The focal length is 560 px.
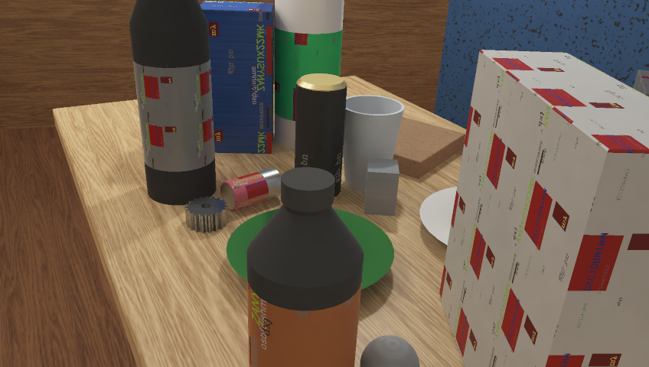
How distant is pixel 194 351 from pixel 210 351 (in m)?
0.012

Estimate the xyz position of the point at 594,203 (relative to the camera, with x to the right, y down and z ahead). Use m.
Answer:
(0.114, 0.009, 0.235)

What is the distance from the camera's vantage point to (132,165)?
686 mm

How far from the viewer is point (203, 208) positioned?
0.557 meters

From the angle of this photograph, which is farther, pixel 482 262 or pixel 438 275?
pixel 438 275

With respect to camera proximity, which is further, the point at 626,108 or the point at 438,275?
the point at 438,275

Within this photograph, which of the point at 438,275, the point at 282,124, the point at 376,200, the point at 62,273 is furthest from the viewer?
the point at 62,273

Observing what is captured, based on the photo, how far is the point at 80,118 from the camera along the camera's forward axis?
0.826 meters

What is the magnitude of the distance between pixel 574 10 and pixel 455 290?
678mm

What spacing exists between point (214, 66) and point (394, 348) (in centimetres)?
44.4

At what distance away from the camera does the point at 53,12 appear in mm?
2566

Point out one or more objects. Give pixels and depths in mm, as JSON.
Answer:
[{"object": "battery", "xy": [251, 189], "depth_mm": 587}, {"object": "box", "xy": [242, 75], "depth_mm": 688}, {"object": "cup", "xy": [369, 134], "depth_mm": 607}, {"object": "bottle", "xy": [304, 279], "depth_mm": 299}]

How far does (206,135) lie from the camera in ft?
1.928

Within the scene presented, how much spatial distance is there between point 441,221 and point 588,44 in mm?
518

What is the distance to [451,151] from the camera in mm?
747

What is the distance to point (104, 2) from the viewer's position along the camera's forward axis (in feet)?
8.499

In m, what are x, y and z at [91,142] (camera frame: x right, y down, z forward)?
(-0.312, -0.055, 0.745)

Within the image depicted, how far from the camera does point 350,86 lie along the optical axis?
1034mm
